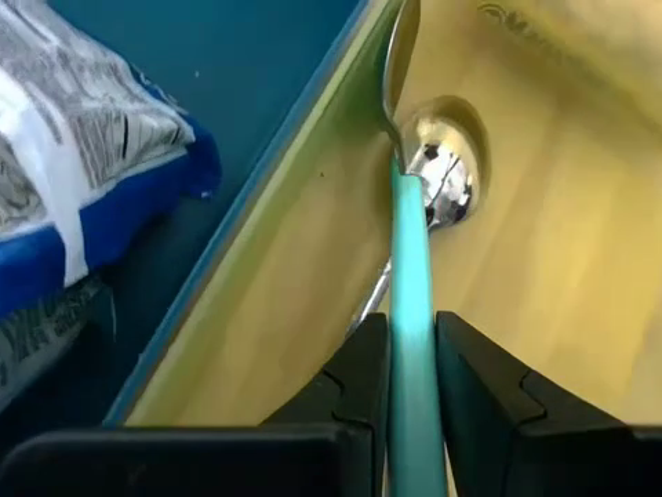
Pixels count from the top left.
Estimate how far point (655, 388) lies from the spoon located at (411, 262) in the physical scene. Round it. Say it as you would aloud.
sixteen centimetres
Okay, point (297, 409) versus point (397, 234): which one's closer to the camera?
point (297, 409)
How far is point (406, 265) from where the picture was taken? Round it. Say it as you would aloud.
eleven centimetres
